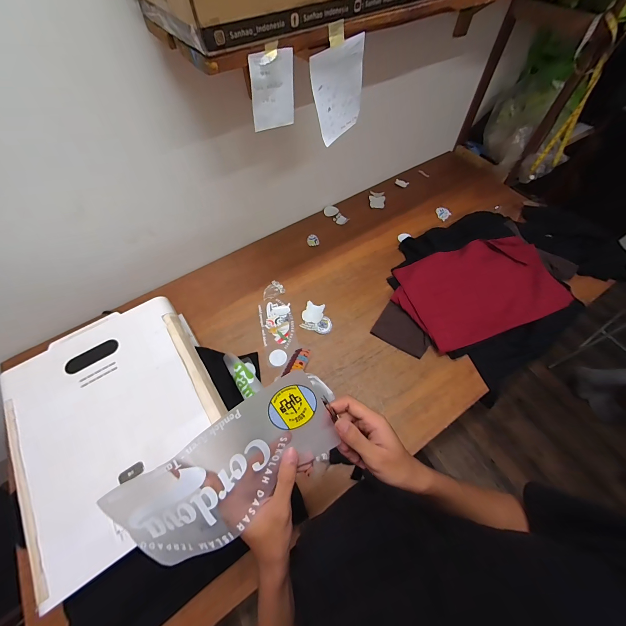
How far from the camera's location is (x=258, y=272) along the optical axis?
3.399ft

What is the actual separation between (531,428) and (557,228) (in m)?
1.055

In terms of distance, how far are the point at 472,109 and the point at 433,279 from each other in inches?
37.35

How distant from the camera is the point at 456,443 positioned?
1.458 metres

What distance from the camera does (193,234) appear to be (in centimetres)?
99.1

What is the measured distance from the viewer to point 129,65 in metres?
0.656

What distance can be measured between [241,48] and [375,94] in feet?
4.085

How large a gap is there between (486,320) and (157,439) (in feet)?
3.138

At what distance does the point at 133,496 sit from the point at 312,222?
1.054 metres

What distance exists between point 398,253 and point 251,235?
1.876 feet

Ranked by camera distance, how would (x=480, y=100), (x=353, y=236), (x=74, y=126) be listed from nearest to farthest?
(x=74, y=126) < (x=353, y=236) < (x=480, y=100)

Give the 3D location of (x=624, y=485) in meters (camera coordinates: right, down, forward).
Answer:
(1.566, 0.869, 1.409)

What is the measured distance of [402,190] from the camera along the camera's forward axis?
1.245 m

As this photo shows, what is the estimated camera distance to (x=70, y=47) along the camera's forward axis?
0.590 metres

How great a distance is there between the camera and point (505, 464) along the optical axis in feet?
4.785

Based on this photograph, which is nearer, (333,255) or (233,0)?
(233,0)

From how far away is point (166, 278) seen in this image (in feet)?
3.440

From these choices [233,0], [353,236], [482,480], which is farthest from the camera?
[482,480]

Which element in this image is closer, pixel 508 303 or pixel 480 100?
pixel 508 303

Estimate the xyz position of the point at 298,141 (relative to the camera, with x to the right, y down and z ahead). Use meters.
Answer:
(-0.051, -0.598, 0.974)

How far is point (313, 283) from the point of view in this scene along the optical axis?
100.3 centimetres

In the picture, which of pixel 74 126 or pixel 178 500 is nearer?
pixel 178 500

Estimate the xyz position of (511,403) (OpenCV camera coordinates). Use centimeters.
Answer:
(110.0, 50.3, 155.5)
